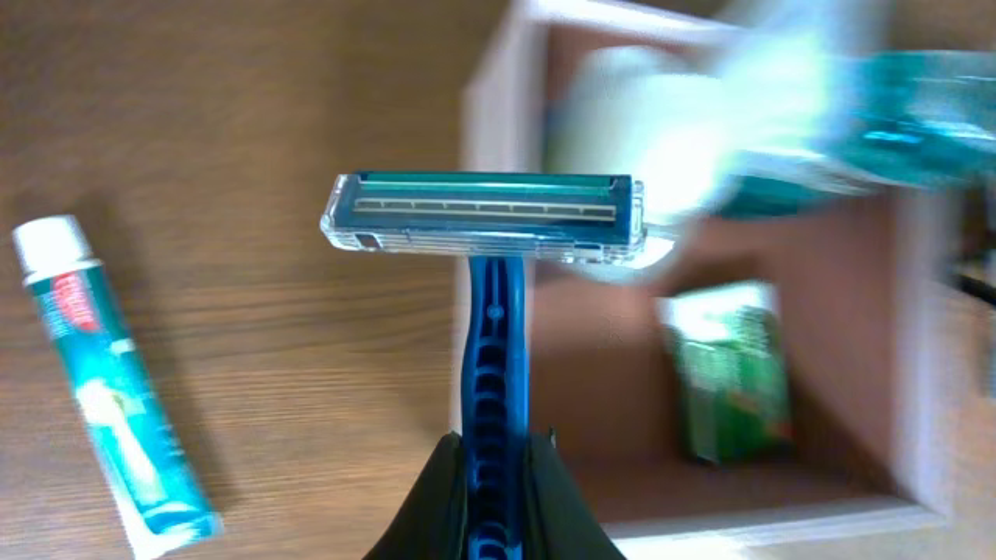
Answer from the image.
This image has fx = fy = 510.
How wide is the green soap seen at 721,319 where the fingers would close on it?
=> 2 inches.
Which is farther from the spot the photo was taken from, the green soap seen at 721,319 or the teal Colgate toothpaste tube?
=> The green soap.
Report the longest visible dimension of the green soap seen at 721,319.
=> 4 inches.
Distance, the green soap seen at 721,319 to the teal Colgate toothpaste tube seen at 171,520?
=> 11 inches.
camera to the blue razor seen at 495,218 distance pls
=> 3 inches.
